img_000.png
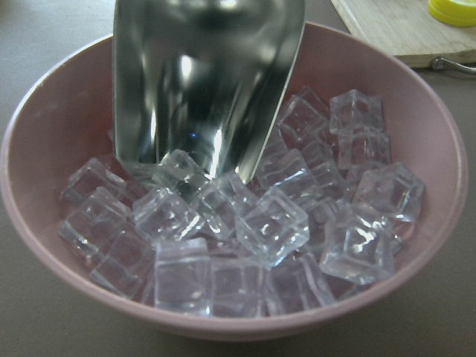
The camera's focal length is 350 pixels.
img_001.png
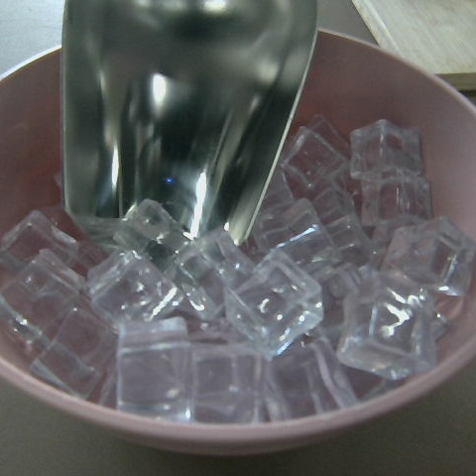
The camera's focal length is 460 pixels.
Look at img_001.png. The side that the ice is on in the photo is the right.
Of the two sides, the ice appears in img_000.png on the right.
